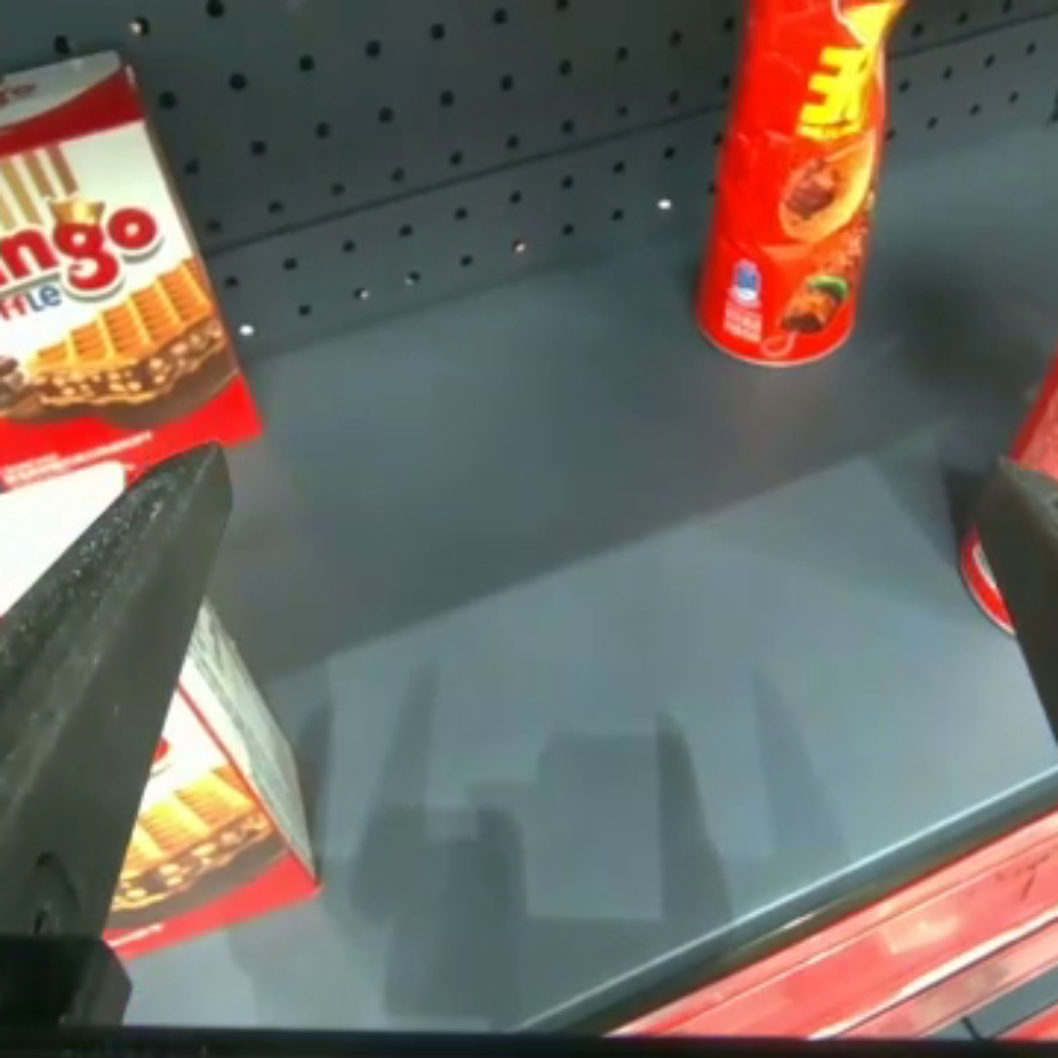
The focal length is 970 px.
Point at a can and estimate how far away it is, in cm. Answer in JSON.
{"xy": [777, 298], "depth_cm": 37.1}
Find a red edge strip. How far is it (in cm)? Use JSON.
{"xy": [933, 950], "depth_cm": 28.6}
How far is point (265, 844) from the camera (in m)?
0.239
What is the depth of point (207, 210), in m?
0.364
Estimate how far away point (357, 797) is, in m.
0.293
